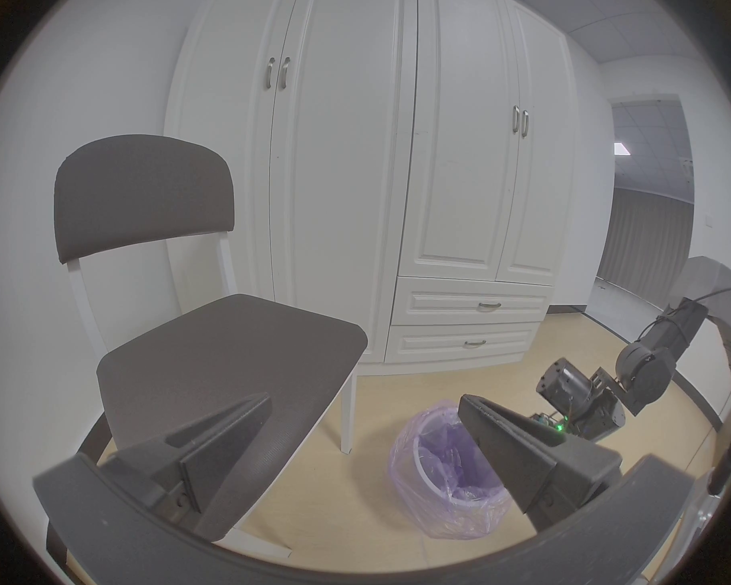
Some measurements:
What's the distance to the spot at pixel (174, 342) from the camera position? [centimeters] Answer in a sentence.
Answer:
The distance between the lens and the spot at pixel (174, 342) is 26.3 centimeters.
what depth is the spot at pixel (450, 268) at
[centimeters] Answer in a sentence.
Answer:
Measured from the camera, the spot at pixel (450, 268) is 67.7 centimeters away.
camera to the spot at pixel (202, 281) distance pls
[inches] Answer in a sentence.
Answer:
Seen from the camera, the spot at pixel (202, 281) lies at a depth of 23.1 inches.
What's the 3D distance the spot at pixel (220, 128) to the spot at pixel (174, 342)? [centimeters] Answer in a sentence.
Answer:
The Euclidean distance from the spot at pixel (220, 128) to the spot at pixel (174, 342) measures 59.5 centimeters.
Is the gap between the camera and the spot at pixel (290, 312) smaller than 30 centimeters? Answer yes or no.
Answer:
no
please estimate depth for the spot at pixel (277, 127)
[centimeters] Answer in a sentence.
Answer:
Looking through the camera, the spot at pixel (277, 127) is about 45.6 centimeters away.
